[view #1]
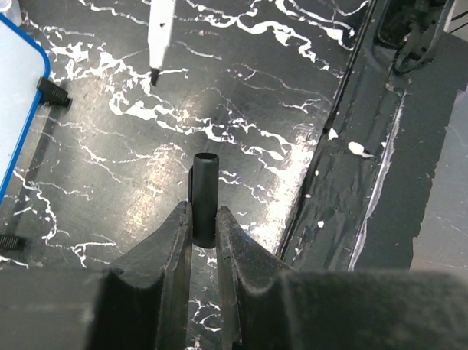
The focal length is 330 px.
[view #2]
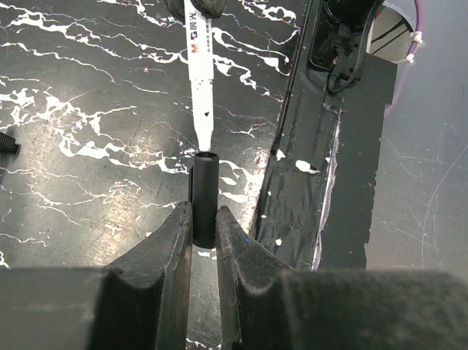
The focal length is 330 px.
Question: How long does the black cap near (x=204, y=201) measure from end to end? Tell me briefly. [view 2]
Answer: It's 1.6 inches long.

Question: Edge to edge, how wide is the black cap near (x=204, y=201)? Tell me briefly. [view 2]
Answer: Just about 0.5 inches.

